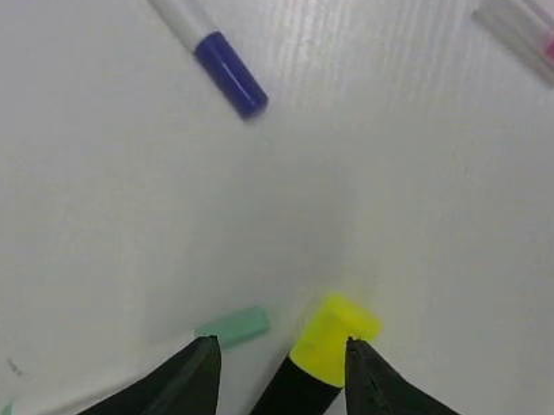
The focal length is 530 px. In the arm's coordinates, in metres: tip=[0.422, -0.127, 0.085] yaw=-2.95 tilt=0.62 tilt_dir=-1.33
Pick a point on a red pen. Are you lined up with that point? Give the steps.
Red pen: at (507, 11)
Spot straight below the gripper: (292, 284)
Gap right in the picture: about 0.081 m
Gap up in the picture: about 0.104 m
Picture right, in the arm's axes = (cos(yaw), sin(yaw)) = (cos(-2.95), sin(-2.95)) = (-0.982, -0.190)
Picture up, in the arm's axes = (-sin(yaw), cos(yaw)) = (0.190, -0.982)
Move = gap right * picture right + gap up * picture up = 0.081 * (-0.982, -0.190) + 0.104 * (0.190, -0.982) = (-0.060, -0.118) m
Goal = tip + move = (0.422, -0.127) + (-0.060, -0.118) = (0.362, -0.245) m
Length of the move = sqrt((-0.060)^2 + (-0.118)^2) = 0.132 m
Lined up (within 0.02 m)? 0.132 >= 0.02, so no
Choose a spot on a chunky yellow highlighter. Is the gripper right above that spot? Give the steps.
Chunky yellow highlighter: at (307, 381)
Spot straight below the gripper: (292, 284)
Gap right in the picture: about 0.006 m
Gap up in the picture: about -0.038 m
Picture right, in the arm's axes = (cos(yaw), sin(yaw)) = (cos(-2.95), sin(-2.95)) = (-0.982, -0.190)
Picture up, in the arm's axes = (-sin(yaw), cos(yaw)) = (0.190, -0.982)
Move = gap right * picture right + gap up * picture up = 0.006 * (-0.982, -0.190) + (-0.038) * (0.190, -0.982) = (-0.013, 0.036) m
Goal = tip + move = (0.422, -0.127) + (-0.013, 0.036) = (0.409, -0.091) m
Length of the move = sqrt((-0.013)^2 + 0.036^2) = 0.038 m
Lined up (within 0.02 m)? 0.038 >= 0.02, so no
